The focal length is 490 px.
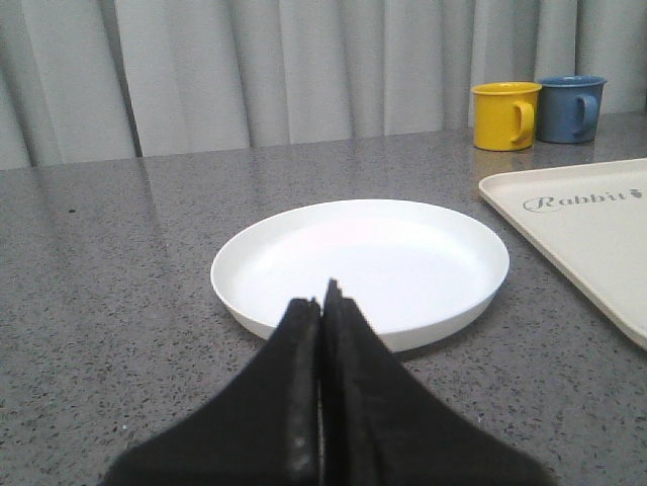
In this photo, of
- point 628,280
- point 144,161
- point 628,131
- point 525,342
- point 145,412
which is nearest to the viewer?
point 145,412

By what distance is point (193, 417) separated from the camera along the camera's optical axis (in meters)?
0.068

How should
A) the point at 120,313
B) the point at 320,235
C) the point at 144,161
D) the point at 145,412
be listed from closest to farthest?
the point at 145,412, the point at 120,313, the point at 320,235, the point at 144,161

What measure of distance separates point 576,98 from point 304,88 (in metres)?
0.333

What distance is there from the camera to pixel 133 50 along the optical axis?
2.125ft

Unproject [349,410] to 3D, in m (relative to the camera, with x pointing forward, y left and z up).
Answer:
(0.075, -0.004, -0.029)

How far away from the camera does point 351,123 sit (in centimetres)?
70.6

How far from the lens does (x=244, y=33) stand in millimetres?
662

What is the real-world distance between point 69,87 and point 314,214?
0.454 m

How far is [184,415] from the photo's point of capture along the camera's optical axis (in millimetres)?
224

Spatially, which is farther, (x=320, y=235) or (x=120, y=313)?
(x=320, y=235)

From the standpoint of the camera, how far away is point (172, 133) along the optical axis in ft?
2.272

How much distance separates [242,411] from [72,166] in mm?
716

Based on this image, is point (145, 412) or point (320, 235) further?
point (320, 235)

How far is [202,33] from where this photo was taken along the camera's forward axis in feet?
2.113

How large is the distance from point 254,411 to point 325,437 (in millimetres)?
32

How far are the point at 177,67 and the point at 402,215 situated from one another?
0.420 metres

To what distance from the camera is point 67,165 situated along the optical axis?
70.3 cm

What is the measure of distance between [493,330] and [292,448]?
0.224 meters

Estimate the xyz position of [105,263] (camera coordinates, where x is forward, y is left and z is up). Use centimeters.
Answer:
(38.5, 16.9, -3.3)

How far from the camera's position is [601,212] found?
38.5cm

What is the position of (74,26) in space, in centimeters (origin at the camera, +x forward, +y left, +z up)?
(63.7, 31.8, 24.6)
